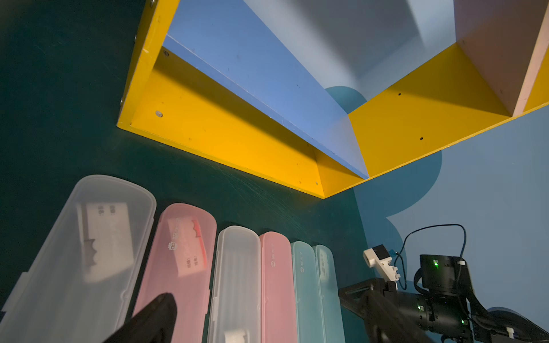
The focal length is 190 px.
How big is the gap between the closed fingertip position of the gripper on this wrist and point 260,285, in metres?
0.224

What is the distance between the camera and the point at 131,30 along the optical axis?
0.311 m

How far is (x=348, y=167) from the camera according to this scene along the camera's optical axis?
428 millimetres

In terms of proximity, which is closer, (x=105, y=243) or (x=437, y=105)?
(x=105, y=243)

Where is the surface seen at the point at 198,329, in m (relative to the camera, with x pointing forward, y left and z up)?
(0.221, 0.084, -0.154)

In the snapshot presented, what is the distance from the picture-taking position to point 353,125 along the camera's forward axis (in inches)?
21.50

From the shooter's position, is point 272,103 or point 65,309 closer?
point 65,309

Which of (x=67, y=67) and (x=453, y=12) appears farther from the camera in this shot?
(x=453, y=12)

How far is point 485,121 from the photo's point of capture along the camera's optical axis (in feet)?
1.191

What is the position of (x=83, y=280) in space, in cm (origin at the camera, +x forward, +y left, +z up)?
(17.1, 16.7, -7.8)

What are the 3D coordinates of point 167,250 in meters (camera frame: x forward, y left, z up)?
(0.226, 0.122, -0.070)

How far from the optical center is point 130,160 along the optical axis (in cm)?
24.5

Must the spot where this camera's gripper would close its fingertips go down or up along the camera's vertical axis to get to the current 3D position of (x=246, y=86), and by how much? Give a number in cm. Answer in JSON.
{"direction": "up", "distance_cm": 16.1}

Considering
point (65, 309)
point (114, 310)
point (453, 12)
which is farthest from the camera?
point (453, 12)

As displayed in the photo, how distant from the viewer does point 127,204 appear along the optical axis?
214 millimetres

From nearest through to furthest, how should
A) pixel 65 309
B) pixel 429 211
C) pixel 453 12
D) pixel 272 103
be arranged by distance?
pixel 65 309, pixel 272 103, pixel 453 12, pixel 429 211

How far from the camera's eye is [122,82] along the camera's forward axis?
27.1cm

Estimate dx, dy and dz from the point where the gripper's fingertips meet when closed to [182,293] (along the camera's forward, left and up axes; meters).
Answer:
(0.127, 0.102, -0.064)

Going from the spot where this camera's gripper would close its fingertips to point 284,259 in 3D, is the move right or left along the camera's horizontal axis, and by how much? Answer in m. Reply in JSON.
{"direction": "right", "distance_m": 0.024}

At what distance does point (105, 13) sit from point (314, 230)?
1.772ft

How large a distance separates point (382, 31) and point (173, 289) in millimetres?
652

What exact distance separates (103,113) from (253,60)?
20.1 cm

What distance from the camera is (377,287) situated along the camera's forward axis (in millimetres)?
354

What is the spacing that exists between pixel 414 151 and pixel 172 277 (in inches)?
20.43

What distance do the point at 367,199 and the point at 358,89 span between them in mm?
418

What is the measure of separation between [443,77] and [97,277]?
66.1 centimetres

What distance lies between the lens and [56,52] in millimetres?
229
